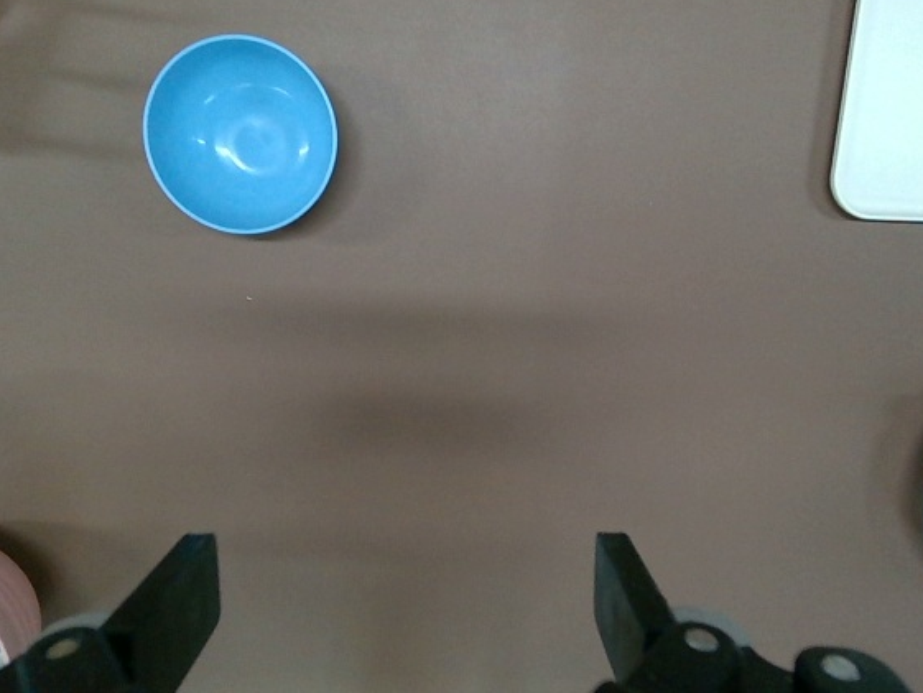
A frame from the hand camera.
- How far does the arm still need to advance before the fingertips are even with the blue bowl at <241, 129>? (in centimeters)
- 33.0 cm from the fingertips.
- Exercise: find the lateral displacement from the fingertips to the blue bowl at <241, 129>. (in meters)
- That's 0.148 m to the left.
